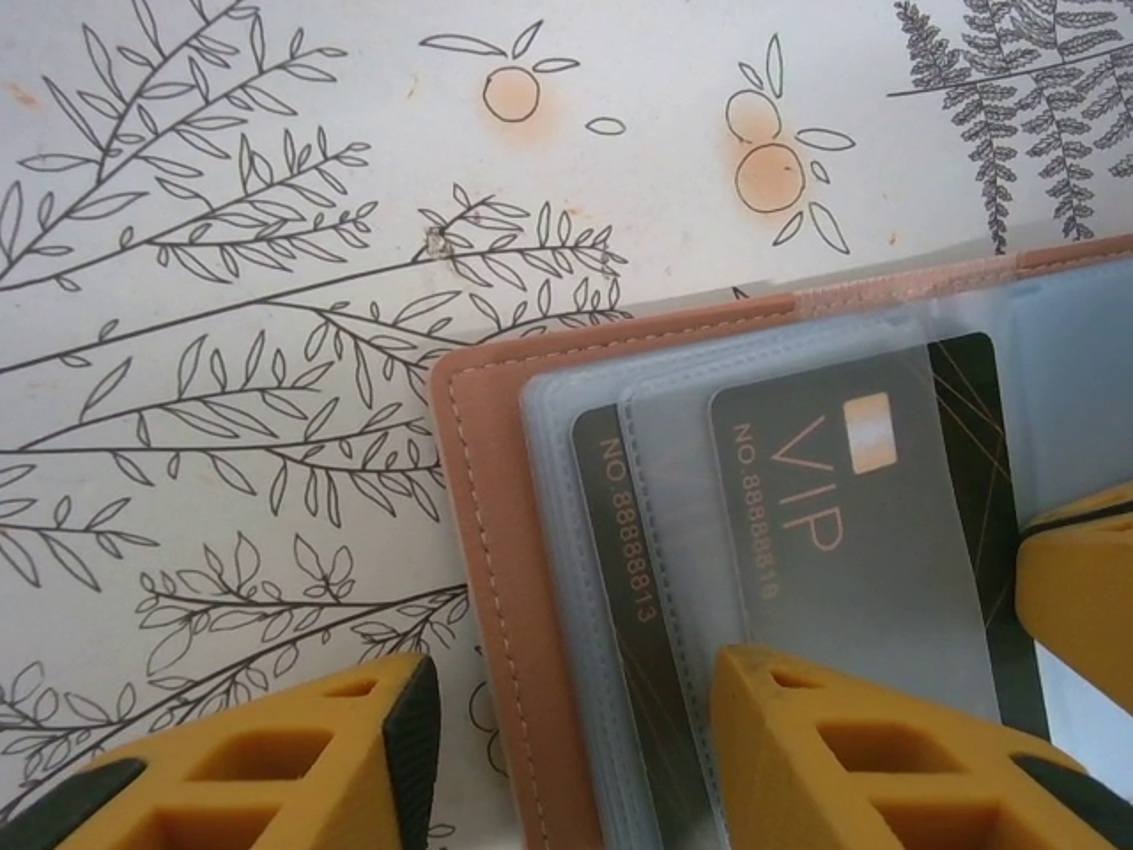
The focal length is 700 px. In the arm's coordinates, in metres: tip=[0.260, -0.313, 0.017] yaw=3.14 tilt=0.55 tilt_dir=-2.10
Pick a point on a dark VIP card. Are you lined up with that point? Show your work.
Dark VIP card: at (850, 516)
Where the gripper would land: (571, 683)
Offset right in the image ≈ 0.042 m
Offset up in the image ≈ 0.021 m
Image right, in the arm's axes = (cos(yaw), sin(yaw)) = (cos(3.14), sin(3.14)) = (-1.000, 0.002)
Image up, in the arm's axes = (-sin(yaw), cos(yaw)) = (-0.002, -1.000)
Move = offset right × image right + offset up × image up = 0.042 × (-1.000, 0.002) + 0.021 × (-0.002, -1.000) = (-0.042, -0.021) m
Target = tip + move = (0.260, -0.313) + (-0.042, -0.021) = (0.218, -0.334) m
Length of the move = √((-0.042)² + (-0.021)²) = 0.047 m
Lined up (within 0.02 m)? 0.047 ≥ 0.02, so no
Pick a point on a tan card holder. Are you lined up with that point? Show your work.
Tan card holder: at (482, 532)
Where the gripper would land: (571, 683)
Offset right in the image ≈ -0.011 m
Offset up in the image ≈ 0.021 m
Image right, in the arm's axes = (cos(yaw), sin(yaw)) = (cos(3.14), sin(3.14)) = (-1.000, 0.002)
Image up, in the arm's axes = (-sin(yaw), cos(yaw)) = (-0.002, -1.000)
Move = offset right × image right + offset up × image up = -0.011 × (-1.000, 0.002) + 0.021 × (-0.002, -1.000) = (0.011, -0.021) m
Target = tip + move = (0.260, -0.313) + (0.011, -0.021) = (0.271, -0.334) m
Length of the move = √(0.011² + (-0.021)²) = 0.024 m
Lined up (within 0.02 m)? 0.024 ≥ 0.02, so no
